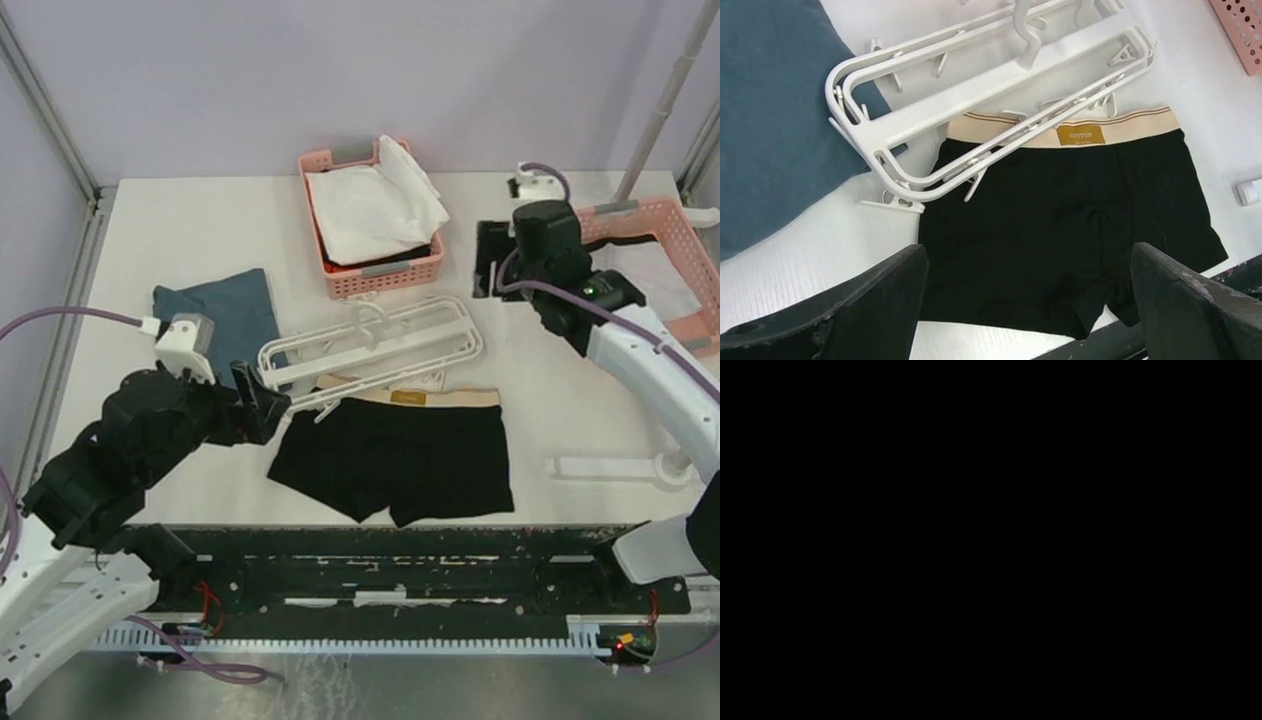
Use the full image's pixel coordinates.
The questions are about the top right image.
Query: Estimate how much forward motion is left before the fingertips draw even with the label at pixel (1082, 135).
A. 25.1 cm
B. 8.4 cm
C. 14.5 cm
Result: A
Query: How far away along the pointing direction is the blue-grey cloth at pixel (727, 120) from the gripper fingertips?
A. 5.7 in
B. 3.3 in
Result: A
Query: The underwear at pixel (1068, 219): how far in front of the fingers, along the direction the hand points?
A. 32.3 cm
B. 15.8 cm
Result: B
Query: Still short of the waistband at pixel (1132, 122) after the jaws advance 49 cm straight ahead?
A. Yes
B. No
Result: B
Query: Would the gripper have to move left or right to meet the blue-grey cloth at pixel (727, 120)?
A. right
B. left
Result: B
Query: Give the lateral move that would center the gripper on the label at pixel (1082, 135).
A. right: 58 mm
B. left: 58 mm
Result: A
